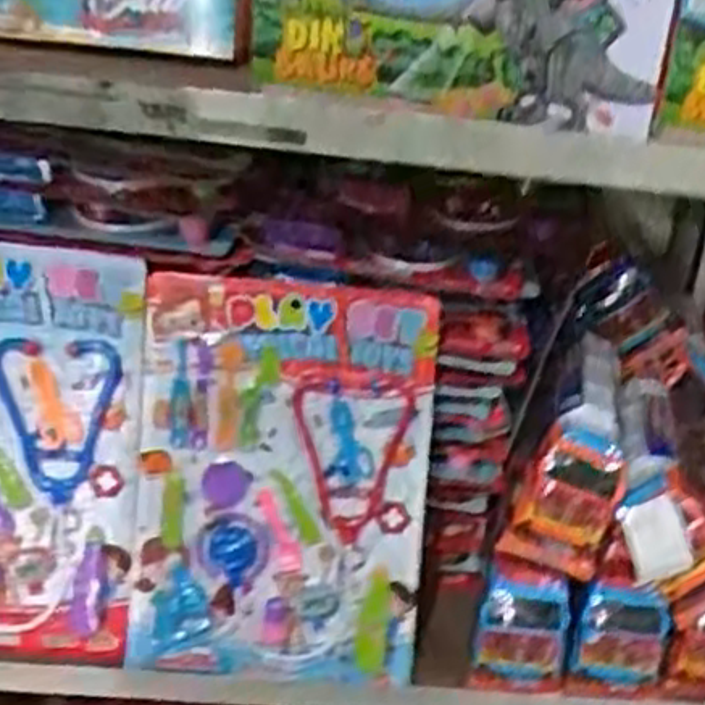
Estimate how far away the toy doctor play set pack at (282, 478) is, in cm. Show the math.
Opposite edges: (282, 277), (282, 676)
True size ≈ 39.8 cm
Apparent size = 676 − 277 = 399 px
Focal length ≈ 1050 px
Depth = focal length × true size / apparent size = 1050 × 39.8 / 399 = 104.7 cm
